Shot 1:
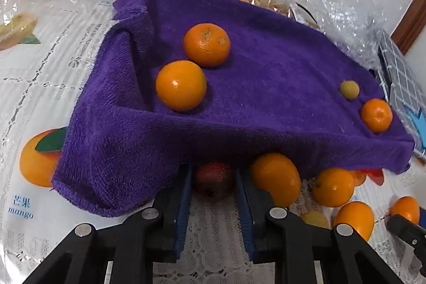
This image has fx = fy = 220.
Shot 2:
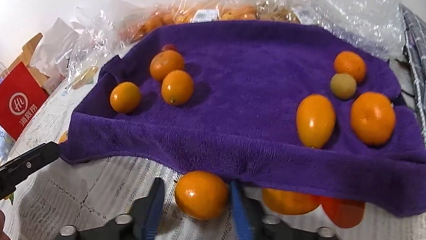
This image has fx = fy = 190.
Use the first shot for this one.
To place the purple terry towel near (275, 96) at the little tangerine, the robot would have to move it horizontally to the left in the image.
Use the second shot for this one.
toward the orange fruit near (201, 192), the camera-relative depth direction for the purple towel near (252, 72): closer
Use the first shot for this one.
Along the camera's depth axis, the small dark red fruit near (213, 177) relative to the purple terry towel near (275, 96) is closer.
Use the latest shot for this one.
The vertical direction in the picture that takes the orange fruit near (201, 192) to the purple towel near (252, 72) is up.
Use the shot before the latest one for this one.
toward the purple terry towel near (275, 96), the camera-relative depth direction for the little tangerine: farther
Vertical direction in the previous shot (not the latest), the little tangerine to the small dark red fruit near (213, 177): down.
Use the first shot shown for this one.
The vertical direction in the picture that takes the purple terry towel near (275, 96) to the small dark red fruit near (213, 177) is down.
